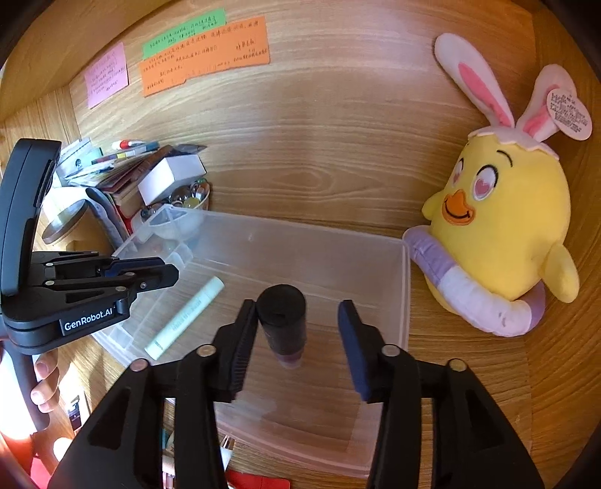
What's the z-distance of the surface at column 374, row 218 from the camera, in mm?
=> 299 millimetres
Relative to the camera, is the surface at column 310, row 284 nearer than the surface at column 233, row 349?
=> no
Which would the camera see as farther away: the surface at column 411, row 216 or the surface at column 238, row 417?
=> the surface at column 411, row 216
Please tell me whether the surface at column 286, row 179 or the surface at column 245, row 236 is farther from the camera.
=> the surface at column 286, row 179
